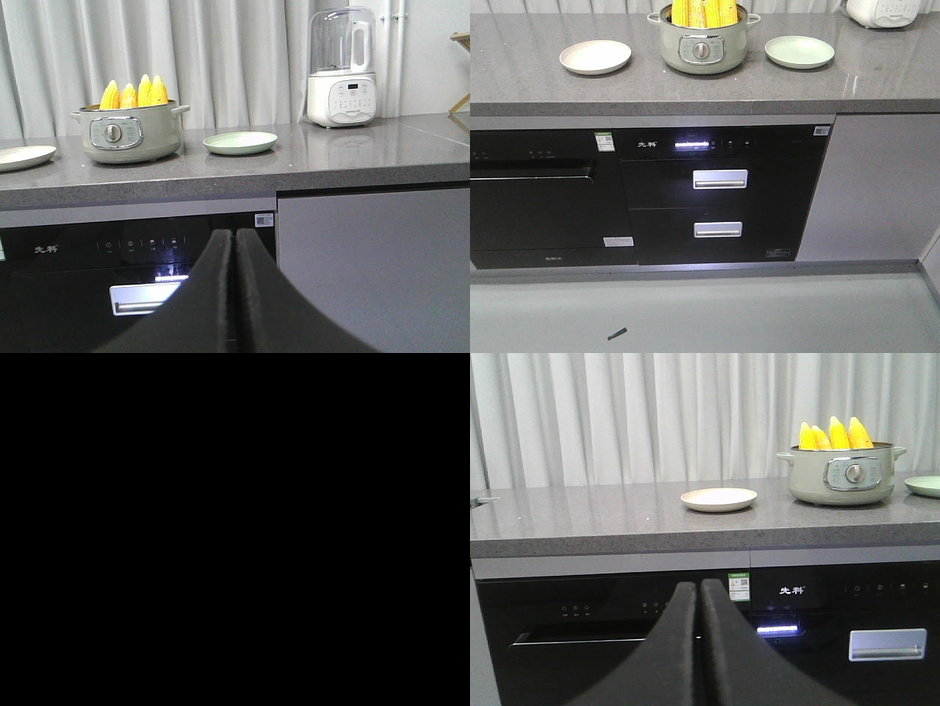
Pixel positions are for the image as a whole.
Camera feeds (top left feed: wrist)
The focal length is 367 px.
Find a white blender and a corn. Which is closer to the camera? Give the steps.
White blender: at (341, 70), depth ≈ 116.0 cm
Corn: at (135, 93), depth ≈ 100.6 cm
Comparison: 100.6 < 116.0
Closer: corn
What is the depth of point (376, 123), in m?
1.23
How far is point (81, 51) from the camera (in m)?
1.30
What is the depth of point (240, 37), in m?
1.26
